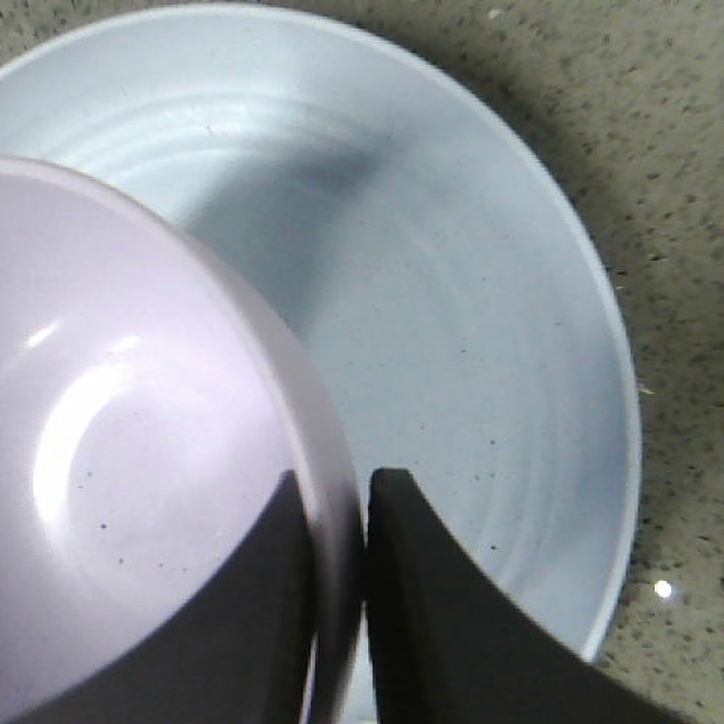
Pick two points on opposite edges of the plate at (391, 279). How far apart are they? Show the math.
True size ≈ 18.6 cm
Edges: (55, 44), (640, 453)
Apparent size = √((640 − 55)² + (453 − 44)²) = 714 px
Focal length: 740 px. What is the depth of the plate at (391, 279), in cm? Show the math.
Depth = focal length × true size / apparent size = 740 × 18.6 / 714 = 19.3 cm
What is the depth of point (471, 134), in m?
0.187
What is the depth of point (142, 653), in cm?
7.0
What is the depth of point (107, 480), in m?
0.166
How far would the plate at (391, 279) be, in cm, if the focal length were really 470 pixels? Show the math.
Depth = focal length × true size / apparent size = 470 × 18.6 / 714 = 12.2 cm
